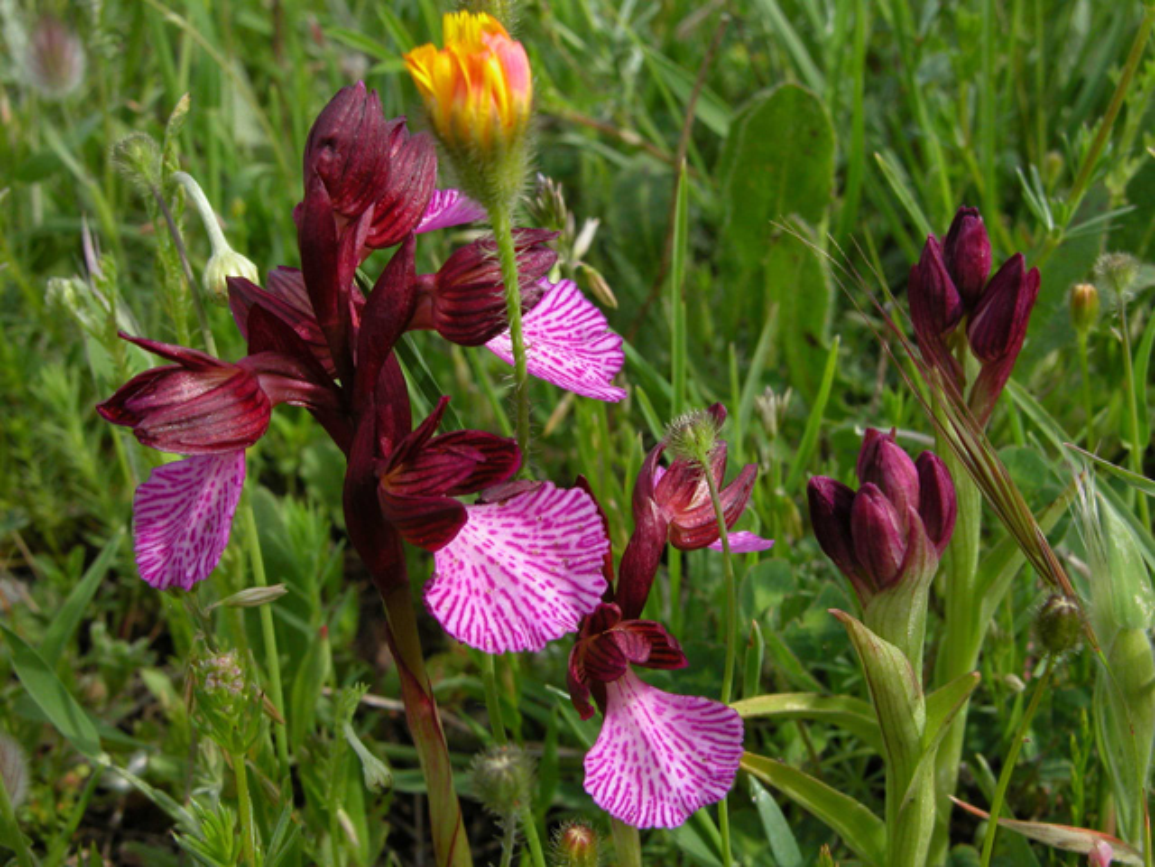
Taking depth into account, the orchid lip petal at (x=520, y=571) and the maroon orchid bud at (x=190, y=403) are 4.1 centimetres apart.
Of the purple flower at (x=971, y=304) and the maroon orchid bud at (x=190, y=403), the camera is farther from the purple flower.
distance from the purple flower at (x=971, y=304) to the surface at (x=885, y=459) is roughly 3.1 centimetres
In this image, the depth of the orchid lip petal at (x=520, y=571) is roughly 20.0 centimetres.
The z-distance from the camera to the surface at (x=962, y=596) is 25.2 centimetres.
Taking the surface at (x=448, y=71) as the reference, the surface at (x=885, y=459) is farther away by 4.0 centimetres.
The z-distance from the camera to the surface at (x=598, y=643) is 21.8 centimetres.
